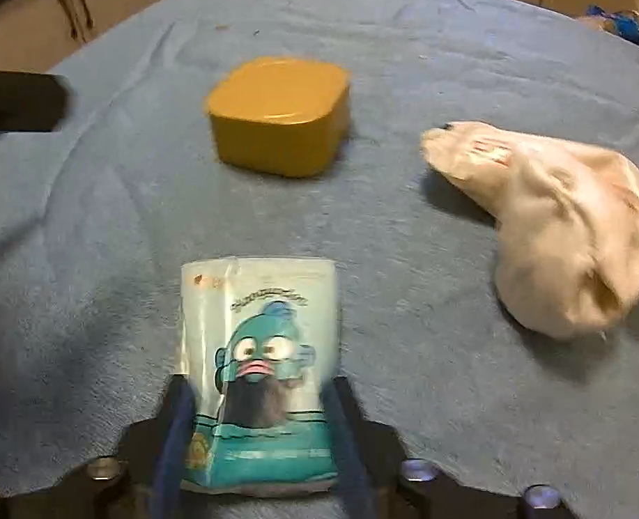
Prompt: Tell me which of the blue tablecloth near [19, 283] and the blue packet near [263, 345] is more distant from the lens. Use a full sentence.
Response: Checking the blue tablecloth near [19, 283] against the blue packet near [263, 345], the farther from the camera turns out to be the blue tablecloth.

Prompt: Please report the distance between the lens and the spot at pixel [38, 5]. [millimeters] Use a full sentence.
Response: The camera is separated from the spot at pixel [38, 5] by 720 mm.

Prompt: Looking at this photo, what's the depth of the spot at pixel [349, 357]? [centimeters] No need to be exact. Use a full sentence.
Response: From the viewpoint of this photo, the spot at pixel [349, 357] is 14 cm away.

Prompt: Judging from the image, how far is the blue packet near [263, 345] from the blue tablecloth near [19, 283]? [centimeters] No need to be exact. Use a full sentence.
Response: The vector from the blue packet near [263, 345] to the blue tablecloth near [19, 283] has a length of 13 cm.

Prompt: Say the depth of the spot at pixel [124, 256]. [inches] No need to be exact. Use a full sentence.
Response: The depth of the spot at pixel [124, 256] is 7 in.

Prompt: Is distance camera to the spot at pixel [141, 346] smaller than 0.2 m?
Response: Yes.

